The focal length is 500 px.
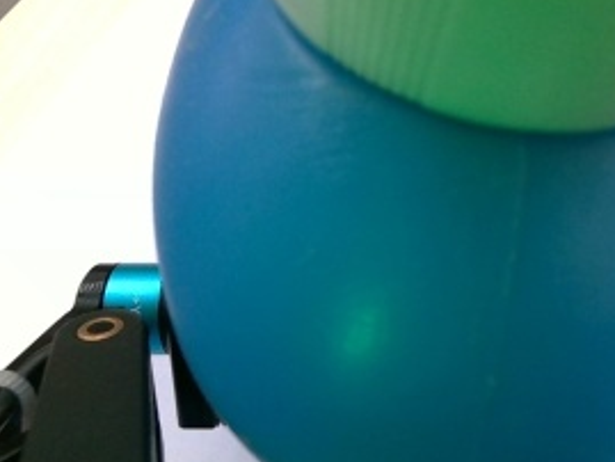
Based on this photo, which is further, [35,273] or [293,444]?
[35,273]

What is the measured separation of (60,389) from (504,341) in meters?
0.060

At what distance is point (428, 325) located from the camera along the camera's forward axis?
0.181ft

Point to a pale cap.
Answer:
(533, 26)

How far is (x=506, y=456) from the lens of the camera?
0.192ft

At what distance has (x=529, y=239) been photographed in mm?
53

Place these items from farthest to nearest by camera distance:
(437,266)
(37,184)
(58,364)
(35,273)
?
(37,184) > (35,273) > (58,364) > (437,266)

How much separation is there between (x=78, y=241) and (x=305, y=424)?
0.652 feet

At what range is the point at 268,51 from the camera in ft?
0.193

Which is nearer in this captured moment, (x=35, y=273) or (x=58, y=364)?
(x=58, y=364)

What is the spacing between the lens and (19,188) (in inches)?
9.62

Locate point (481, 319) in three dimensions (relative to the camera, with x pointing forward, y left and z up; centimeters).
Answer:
(5.5, -1.9, -1.0)

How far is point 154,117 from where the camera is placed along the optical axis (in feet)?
0.863

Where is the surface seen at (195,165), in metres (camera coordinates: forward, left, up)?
(0.066, 0.015, 0.009)

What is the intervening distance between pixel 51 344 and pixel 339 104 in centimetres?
6.2

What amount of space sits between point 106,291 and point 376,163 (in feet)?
0.217

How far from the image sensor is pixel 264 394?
0.065 m

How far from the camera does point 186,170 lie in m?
0.068
